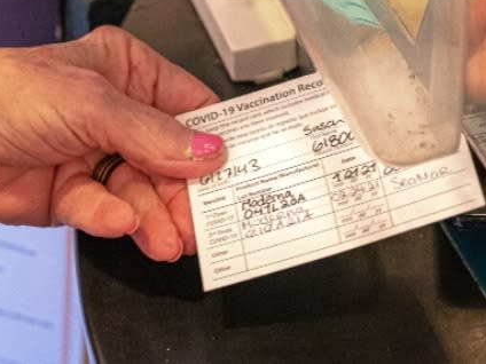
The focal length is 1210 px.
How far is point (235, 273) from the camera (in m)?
0.408
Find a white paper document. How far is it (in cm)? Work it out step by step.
Pixel: (306, 187)
Edges: (189, 189), (476, 182)
Apparent size = sqrt((476 - 189)^2 + (189 - 182)^2) = 287 px
Physical size: about 9.9 cm
Distance = focal length * physical size / apparent size = 1210 * 9.9 / 287 = 41.7 cm
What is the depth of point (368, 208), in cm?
40.8
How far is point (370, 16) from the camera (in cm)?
38.8
